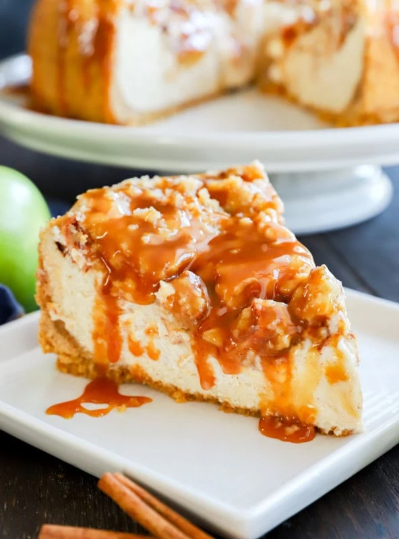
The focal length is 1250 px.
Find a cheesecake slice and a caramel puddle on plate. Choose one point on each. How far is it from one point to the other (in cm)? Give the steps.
Cheesecake slice: pixel (199, 300), depth: about 38.3 cm
Caramel puddle on plate: pixel (97, 397), depth: about 40.5 cm
Difference in the image plane: about 4.6 cm
Depth difference = 40.5 - 38.3 = 2.2 cm
Distance = sqrt(difference in the image plane^2 + depth difference^2) = sqrt(4.6^2 + 2.2^2) = 5.1 cm
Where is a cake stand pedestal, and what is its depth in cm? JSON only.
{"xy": [332, 197], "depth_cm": 58.1}
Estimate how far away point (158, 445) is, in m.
0.376
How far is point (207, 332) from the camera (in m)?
0.384
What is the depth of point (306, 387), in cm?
38.2
